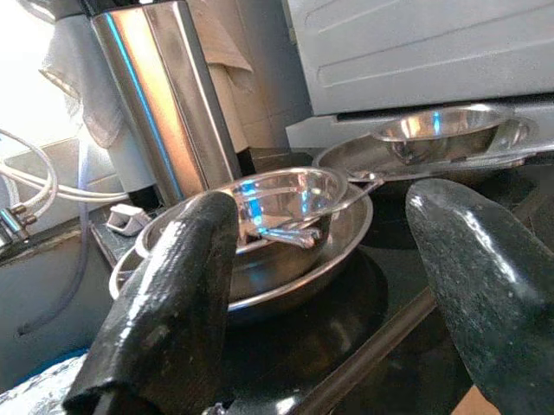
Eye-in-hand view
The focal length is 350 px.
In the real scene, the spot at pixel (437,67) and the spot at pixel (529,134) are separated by 159mm, point to point.
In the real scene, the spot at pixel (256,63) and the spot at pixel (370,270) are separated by 570mm, point to point.
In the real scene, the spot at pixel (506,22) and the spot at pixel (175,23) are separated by 341mm, point to point.
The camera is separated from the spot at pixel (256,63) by 685mm.
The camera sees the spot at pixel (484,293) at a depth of 65mm.
